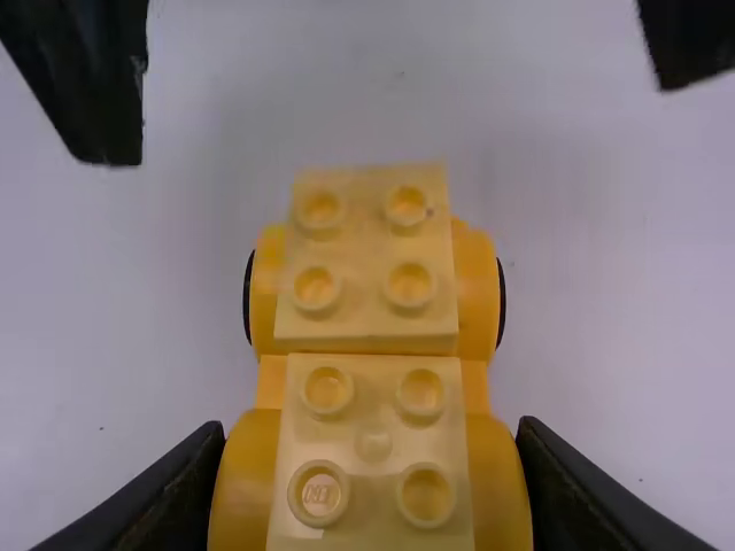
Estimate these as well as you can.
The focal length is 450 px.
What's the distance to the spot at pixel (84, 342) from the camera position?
Maybe 12.3 centimeters.

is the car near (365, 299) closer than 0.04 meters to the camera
no

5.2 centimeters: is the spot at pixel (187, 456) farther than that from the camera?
yes

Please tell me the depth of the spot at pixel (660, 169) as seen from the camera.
It's about 15.6 centimeters away.

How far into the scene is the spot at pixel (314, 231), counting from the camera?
Depth: 8.5 centimeters.

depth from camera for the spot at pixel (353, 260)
The depth is 8.4 centimeters.

